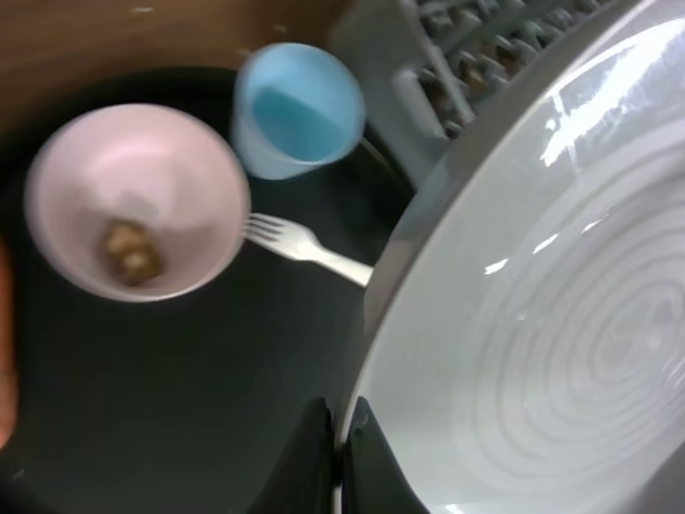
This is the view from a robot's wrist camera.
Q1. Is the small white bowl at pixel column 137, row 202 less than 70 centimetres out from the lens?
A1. Yes

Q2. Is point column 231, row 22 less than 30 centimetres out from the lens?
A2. No

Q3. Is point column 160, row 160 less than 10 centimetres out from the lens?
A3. No

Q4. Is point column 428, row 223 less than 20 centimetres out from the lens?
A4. Yes

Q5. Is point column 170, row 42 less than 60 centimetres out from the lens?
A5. Yes

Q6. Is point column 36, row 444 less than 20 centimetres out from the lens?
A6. No

